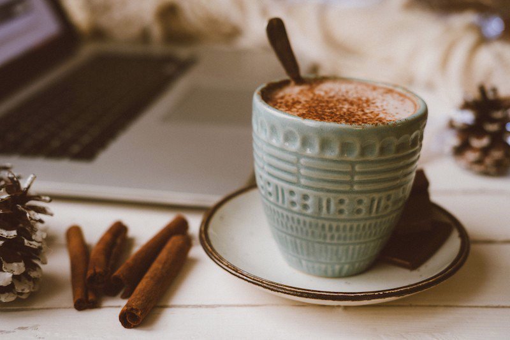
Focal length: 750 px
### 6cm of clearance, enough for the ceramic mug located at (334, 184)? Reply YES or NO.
NO

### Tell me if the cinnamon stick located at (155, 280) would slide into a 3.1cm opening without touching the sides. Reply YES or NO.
YES

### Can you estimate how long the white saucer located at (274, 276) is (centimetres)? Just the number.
13.6

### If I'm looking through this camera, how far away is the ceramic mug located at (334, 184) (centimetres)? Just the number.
36.8

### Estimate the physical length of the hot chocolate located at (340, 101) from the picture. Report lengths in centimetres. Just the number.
8.3

